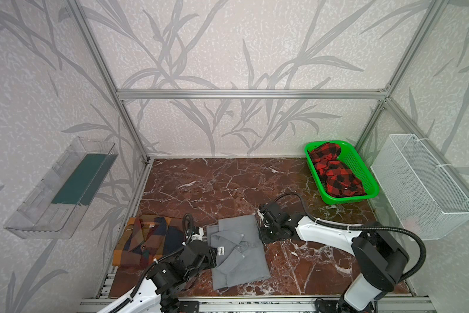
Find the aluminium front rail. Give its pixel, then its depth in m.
(213, 312), 0.767 m
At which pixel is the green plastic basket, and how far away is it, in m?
(348, 156), 1.182 m
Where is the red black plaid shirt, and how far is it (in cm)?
(338, 180), 106.2 cm
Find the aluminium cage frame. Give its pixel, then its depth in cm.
(122, 95), 96.2 cm
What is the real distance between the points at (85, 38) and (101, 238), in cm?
75.8
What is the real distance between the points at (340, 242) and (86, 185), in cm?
72.2
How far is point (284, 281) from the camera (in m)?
0.83
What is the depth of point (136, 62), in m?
0.88
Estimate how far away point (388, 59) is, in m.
0.88
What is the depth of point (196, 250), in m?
0.61
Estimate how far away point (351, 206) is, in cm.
104.5
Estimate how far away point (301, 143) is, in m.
1.23
